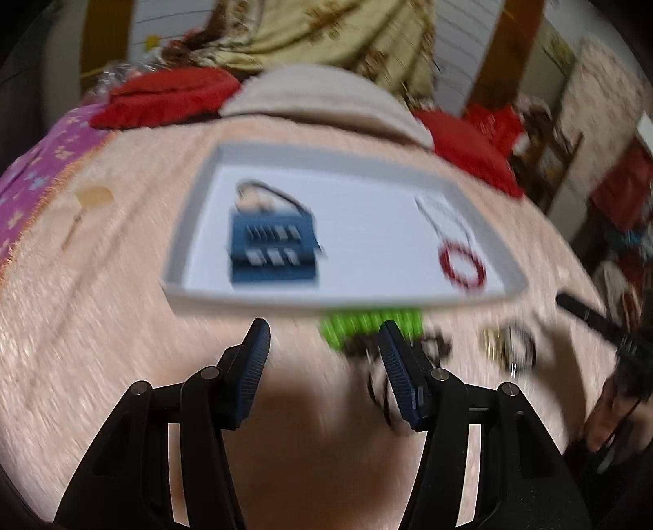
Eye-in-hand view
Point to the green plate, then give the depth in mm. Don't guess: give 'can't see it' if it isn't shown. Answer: can't see it
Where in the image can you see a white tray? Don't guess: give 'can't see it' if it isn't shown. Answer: (183, 227)
